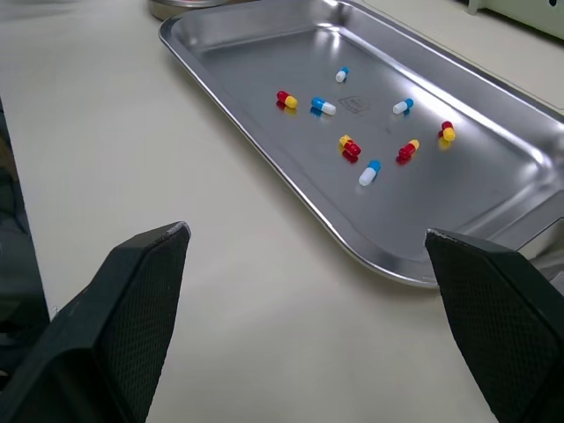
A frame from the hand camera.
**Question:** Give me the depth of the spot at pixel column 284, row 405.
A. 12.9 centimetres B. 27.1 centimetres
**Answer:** A.

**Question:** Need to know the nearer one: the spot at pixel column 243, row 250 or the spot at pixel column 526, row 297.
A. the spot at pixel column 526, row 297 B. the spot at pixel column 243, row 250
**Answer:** A.

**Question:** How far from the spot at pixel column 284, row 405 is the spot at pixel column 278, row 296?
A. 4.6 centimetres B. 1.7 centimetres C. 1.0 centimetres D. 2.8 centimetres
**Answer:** A.

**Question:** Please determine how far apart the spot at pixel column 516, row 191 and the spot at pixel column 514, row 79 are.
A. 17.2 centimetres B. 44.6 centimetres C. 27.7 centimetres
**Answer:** A.

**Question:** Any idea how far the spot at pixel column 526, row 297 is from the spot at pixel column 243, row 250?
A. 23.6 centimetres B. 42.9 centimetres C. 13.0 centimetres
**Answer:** C.

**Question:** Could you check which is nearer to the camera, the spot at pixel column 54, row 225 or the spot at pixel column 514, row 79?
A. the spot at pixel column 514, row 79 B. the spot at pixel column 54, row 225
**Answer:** B.

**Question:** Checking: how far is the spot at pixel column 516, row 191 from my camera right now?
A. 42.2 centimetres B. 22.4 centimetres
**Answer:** B.

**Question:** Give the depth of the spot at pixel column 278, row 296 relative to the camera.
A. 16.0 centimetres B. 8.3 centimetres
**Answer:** A.

